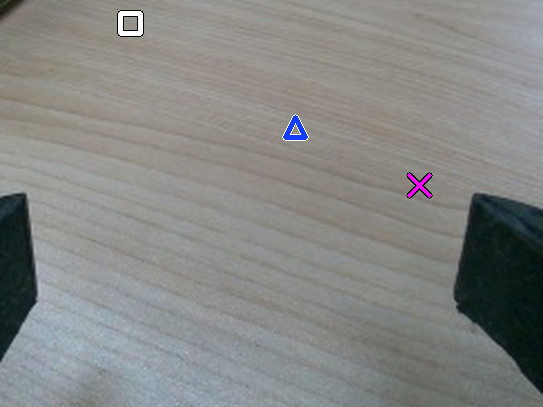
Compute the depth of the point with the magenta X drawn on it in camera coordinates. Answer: 0.151 metres
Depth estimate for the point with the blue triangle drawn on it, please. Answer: 0.163 metres
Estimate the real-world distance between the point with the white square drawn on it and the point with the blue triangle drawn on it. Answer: 0.090 metres
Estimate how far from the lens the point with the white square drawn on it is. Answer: 0.195 metres
